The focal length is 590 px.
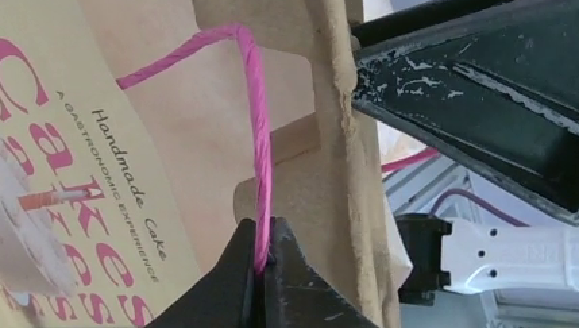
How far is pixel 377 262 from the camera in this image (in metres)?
0.174

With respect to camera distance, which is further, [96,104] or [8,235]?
[8,235]

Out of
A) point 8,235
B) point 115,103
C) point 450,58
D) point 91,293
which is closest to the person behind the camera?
point 450,58

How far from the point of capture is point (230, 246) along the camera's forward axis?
12.1 centimetres

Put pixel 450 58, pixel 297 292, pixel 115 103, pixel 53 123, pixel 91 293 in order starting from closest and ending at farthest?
1. pixel 297 292
2. pixel 450 58
3. pixel 115 103
4. pixel 53 123
5. pixel 91 293

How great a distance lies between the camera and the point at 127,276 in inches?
9.66

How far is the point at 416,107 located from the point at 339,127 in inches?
0.98

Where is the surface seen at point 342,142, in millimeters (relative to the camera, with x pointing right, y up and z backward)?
(15, 6, -166)

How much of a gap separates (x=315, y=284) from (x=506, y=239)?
463 mm

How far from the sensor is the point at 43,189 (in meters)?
0.253

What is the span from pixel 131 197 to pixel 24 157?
6.7cm

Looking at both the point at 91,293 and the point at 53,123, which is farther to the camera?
the point at 91,293

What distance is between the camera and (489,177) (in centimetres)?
16.9

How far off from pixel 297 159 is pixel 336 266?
1.34 inches

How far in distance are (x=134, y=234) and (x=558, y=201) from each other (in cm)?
15.0

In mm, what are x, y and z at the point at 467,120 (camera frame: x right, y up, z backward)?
(51, 12, -170)

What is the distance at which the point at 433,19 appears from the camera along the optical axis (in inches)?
7.66

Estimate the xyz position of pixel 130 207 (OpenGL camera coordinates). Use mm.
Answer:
(-61, -16, -220)

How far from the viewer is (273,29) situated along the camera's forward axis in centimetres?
15.8

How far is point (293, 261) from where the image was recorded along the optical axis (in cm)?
11.2

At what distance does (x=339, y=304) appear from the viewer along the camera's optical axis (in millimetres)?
91

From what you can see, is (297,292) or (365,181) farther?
(365,181)

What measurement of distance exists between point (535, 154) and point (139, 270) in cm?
15.5
